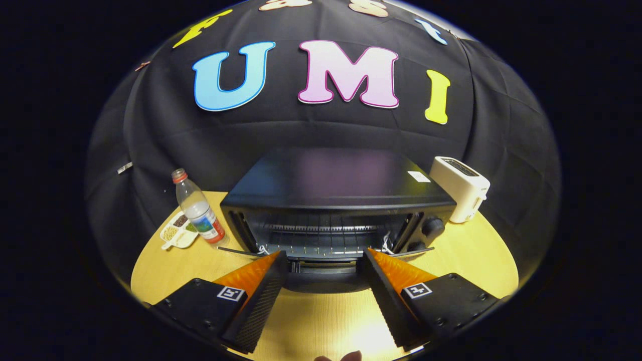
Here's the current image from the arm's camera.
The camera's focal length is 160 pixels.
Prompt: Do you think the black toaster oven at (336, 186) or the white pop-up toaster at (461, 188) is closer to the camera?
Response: the black toaster oven

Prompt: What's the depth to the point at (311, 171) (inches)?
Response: 9.9in

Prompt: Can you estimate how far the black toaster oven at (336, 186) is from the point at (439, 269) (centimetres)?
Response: 32.3cm

